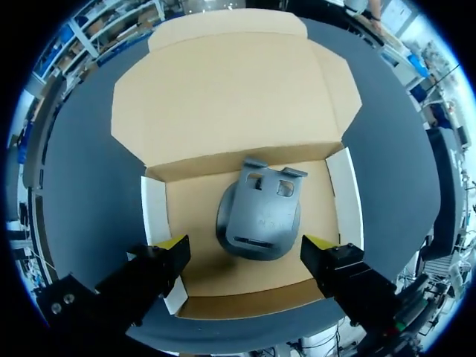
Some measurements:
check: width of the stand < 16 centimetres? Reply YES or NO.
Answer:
YES.
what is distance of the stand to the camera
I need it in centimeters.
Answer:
14.2
